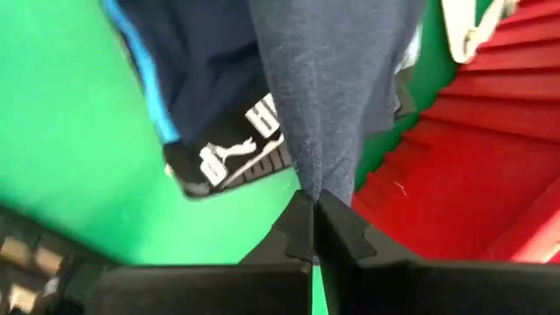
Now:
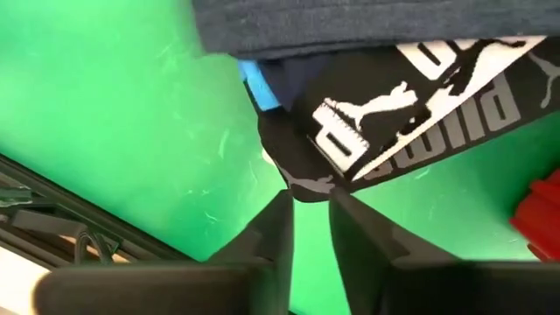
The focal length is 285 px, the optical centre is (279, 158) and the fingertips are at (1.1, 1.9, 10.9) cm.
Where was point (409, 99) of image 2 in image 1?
[252, 148]
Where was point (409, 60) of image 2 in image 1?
[252, 125]
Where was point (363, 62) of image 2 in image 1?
[229, 123]
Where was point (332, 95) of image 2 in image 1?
[212, 141]
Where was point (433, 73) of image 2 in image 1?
[267, 133]
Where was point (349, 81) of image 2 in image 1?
[221, 133]
